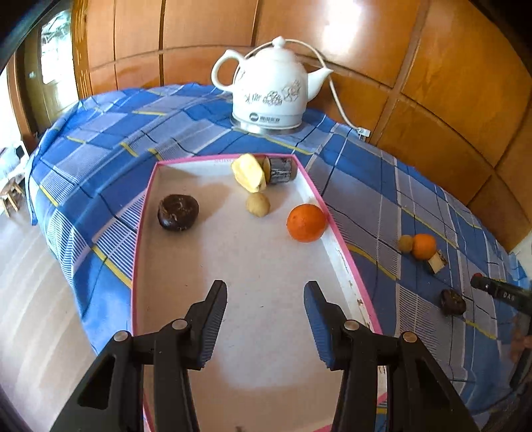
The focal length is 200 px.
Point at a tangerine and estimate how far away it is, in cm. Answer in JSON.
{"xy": [307, 221], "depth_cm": 19.2}
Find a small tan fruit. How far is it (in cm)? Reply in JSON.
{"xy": [257, 204], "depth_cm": 21.6}
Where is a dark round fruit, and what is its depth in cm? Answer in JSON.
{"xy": [178, 212], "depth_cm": 18.8}
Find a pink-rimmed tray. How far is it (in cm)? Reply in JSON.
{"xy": [265, 378], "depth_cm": 13.1}
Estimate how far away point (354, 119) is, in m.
0.435
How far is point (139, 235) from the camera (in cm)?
16.2
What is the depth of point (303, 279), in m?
0.189
